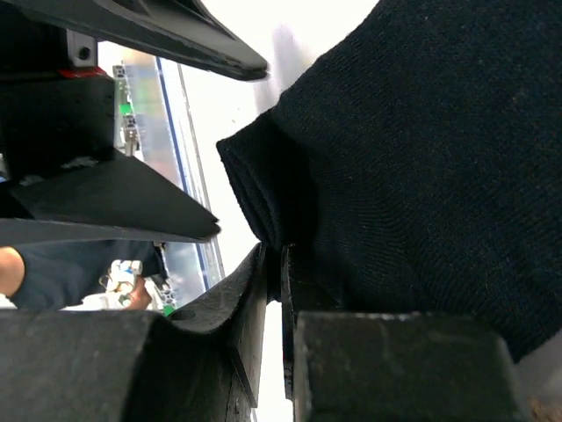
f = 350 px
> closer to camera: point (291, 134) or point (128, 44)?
point (128, 44)
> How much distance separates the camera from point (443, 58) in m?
approximately 0.075 metres
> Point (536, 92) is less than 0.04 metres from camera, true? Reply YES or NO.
NO
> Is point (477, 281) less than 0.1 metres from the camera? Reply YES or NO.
YES
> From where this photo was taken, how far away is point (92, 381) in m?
approximately 0.031 metres
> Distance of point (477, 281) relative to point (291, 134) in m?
approximately 0.073 metres
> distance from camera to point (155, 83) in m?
approximately 0.463 metres
